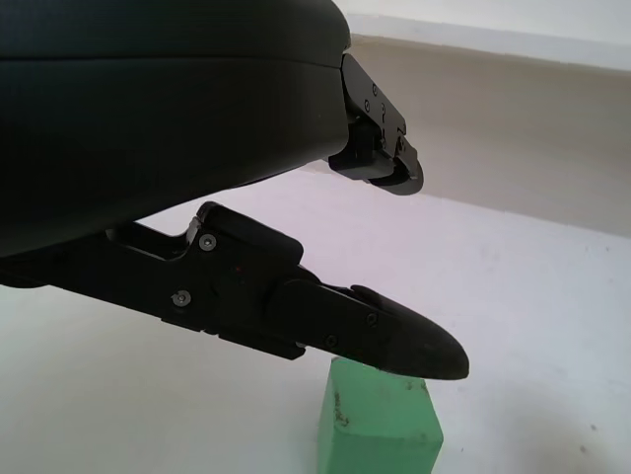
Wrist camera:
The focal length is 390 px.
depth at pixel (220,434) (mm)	232
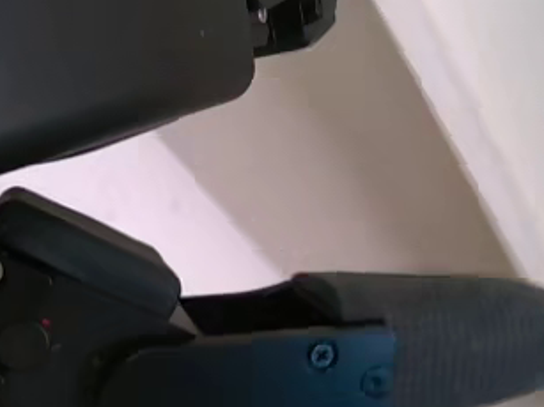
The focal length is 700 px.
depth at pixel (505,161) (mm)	550
